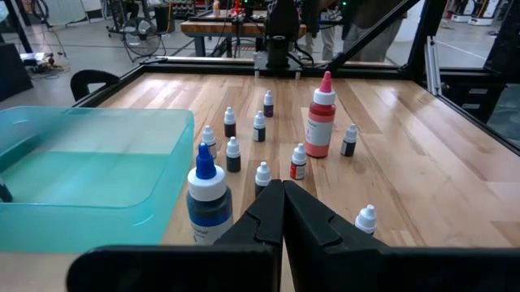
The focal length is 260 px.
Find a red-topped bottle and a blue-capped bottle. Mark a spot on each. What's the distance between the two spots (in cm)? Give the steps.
Red-topped bottle: pixel (322, 109), depth ≈ 34.4 cm
Blue-capped bottle: pixel (208, 198), depth ≈ 18.4 cm
Gap in the image plane ≈ 14.4 cm
Depth gap = 34.4 - 18.4 = 16.0 cm
Distance = √(gap in the image plane² + depth gap²) = √(14.4² + 16.0²) = 21.5 cm
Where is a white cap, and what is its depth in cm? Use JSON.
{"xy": [366, 219], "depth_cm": 23.5}
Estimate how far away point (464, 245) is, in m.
0.261
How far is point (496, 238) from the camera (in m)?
0.269
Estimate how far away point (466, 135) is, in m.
0.448
